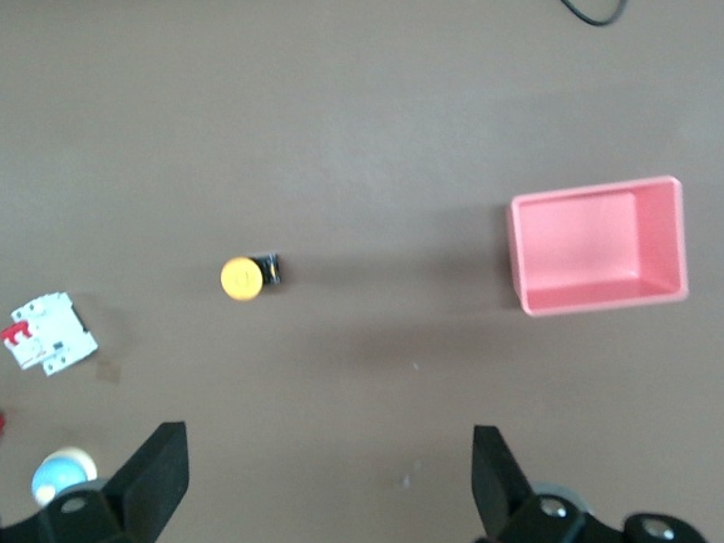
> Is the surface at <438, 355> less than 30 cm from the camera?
no
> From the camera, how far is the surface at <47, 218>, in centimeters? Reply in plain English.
Approximately 54.5 cm.
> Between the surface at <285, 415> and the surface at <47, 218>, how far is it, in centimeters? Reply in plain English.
Best guess: 34.9 cm.
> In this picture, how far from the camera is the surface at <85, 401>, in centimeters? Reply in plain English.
57.1 cm or so.
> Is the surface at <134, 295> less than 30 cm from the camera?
no
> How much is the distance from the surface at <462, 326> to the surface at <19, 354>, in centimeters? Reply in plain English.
approx 45.9 cm
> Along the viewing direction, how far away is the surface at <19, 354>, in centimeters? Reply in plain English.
49.7 cm, roughly.
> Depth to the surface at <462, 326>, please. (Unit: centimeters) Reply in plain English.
Roughly 52.0 cm.
